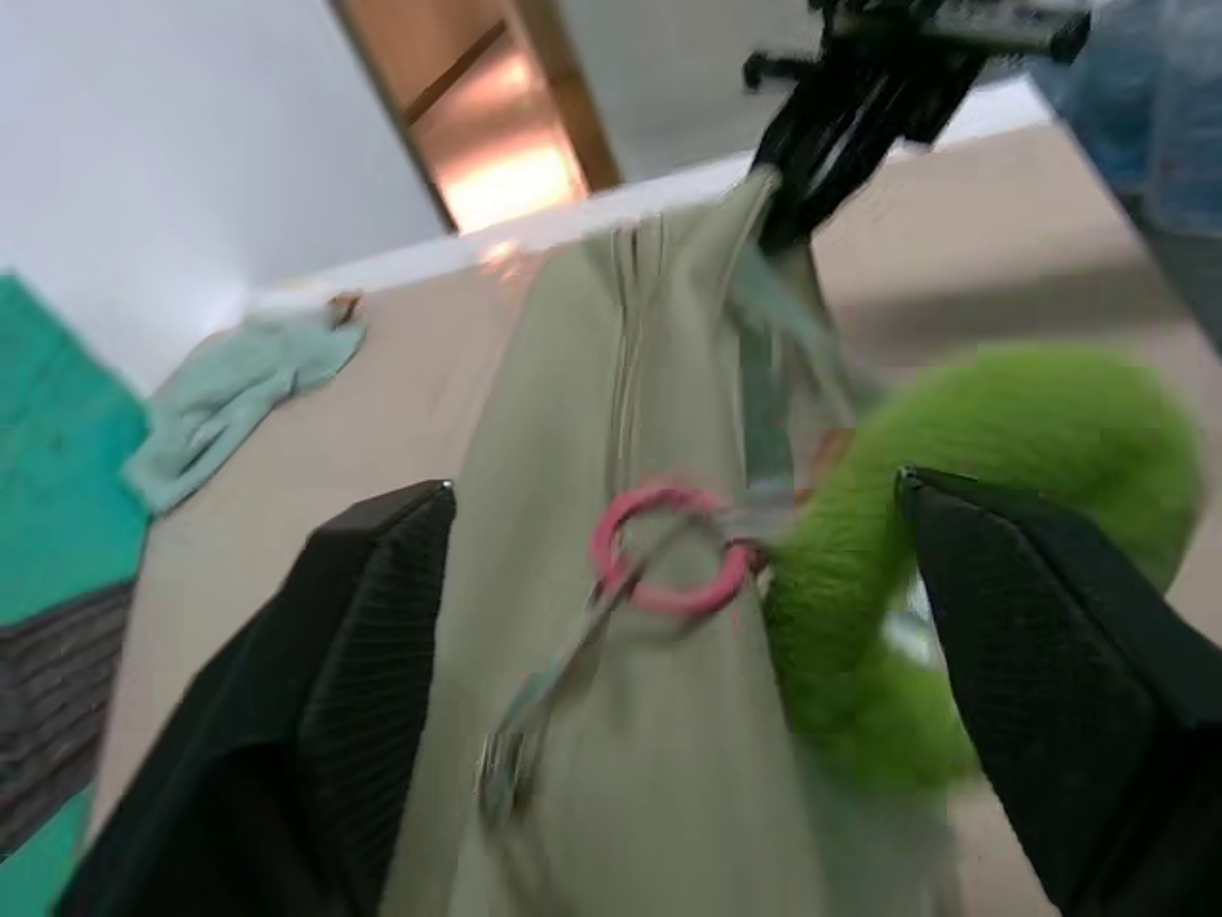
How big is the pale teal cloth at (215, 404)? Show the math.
True size ≈ 19.5 cm
Edge pixels: (126, 479), (318, 319)
Apparent size = √((318 − 126)² + (479 − 319)²) = 250 px
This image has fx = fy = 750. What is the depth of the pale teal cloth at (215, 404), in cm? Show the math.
Distance from the camera = focal length × true size ÷ apparent size = 750 × 19.5 ÷ 250 = 58.5 cm
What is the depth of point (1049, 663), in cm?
6.9
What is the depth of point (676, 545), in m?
0.12
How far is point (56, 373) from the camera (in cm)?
51.1
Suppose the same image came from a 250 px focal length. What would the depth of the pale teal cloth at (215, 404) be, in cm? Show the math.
Distance from the camera = focal length × true size ÷ apparent size = 250 × 19.5 ÷ 250 = 19.5 cm
